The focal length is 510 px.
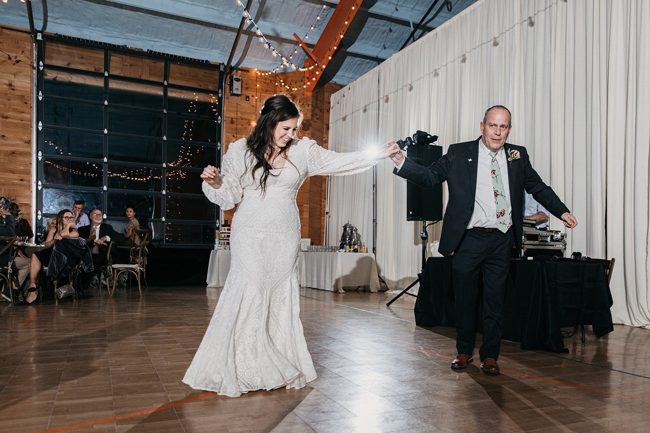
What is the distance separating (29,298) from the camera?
6.40 m

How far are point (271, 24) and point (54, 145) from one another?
479cm

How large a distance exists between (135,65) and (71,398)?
31.2ft

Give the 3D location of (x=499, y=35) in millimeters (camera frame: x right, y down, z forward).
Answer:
(2409, -2491, 7066)

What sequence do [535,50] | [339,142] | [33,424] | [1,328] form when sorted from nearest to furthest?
1. [33,424]
2. [1,328]
3. [535,50]
4. [339,142]

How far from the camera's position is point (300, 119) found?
2795 mm

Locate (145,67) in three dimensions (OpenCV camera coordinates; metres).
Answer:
(-3.74, -3.12, 10.70)

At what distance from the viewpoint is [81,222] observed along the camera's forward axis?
8969mm

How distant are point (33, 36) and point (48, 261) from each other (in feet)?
17.8

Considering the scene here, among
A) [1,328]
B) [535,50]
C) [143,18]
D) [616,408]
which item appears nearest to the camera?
[616,408]

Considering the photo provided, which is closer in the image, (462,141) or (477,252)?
(477,252)

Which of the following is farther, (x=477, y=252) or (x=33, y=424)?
(x=477, y=252)

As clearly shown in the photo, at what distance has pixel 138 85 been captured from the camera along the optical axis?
35.0 feet

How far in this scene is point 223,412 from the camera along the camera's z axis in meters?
2.24

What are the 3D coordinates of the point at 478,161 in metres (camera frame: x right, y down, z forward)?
(0.95, -0.34, 3.17)

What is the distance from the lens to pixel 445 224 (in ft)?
10.4

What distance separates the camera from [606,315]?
3.97 m

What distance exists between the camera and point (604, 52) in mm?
5613

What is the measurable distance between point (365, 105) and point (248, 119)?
103 inches

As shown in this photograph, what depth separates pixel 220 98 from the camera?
11289 mm

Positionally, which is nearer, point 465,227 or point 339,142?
point 465,227

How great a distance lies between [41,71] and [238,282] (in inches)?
366

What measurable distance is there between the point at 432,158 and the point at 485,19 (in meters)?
2.35
